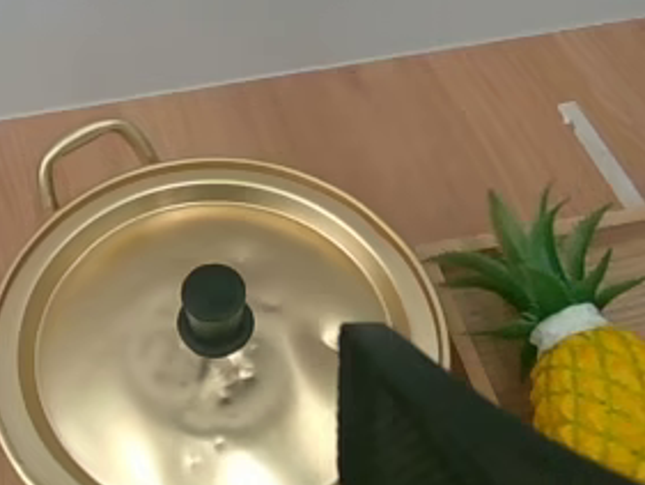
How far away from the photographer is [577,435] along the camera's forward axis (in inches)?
13.75

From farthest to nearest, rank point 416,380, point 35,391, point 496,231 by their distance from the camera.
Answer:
1. point 496,231
2. point 35,391
3. point 416,380

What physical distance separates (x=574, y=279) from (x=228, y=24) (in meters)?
0.224

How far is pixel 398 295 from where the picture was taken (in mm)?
355

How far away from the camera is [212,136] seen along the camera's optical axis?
0.492 m

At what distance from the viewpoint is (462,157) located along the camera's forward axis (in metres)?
0.497

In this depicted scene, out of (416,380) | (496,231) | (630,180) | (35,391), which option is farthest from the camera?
(630,180)

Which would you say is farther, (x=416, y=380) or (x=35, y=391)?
(x=35, y=391)

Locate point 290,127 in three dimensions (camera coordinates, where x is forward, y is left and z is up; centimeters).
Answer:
(50.2, 1.9, 6.5)

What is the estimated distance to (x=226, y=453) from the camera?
31.2cm

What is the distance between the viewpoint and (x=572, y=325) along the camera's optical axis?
14.65 inches

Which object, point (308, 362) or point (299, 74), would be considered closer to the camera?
point (308, 362)

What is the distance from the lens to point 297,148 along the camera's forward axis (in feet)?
1.616

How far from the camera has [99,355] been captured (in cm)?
32.7

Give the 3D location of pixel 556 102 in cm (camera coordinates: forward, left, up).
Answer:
(52.8, -13.1, 8.1)

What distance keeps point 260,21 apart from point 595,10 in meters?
0.212

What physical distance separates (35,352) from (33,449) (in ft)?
0.130

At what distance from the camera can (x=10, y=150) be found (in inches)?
18.67

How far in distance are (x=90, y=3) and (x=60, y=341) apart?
0.642 feet

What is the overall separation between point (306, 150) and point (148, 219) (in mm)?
145

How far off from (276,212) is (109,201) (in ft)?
0.231

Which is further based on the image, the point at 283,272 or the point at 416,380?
the point at 283,272

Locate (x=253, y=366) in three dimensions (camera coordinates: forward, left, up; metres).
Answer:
(0.329, 0.026, -0.044)
